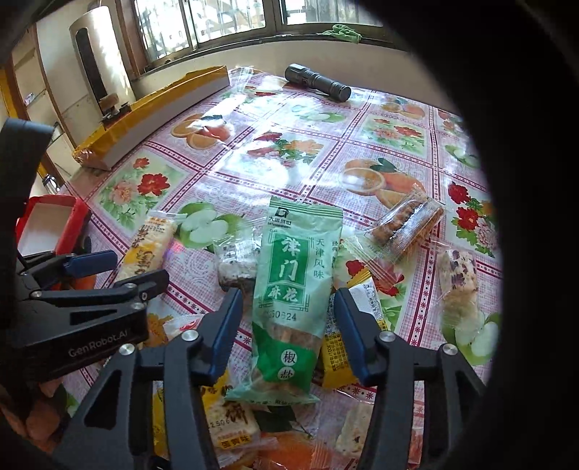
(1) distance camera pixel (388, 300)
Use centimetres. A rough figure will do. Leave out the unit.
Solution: 13
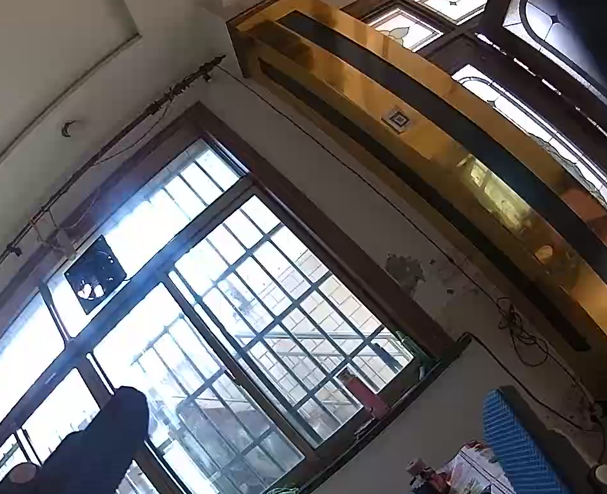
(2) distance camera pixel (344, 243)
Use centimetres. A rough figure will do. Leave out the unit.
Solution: 164
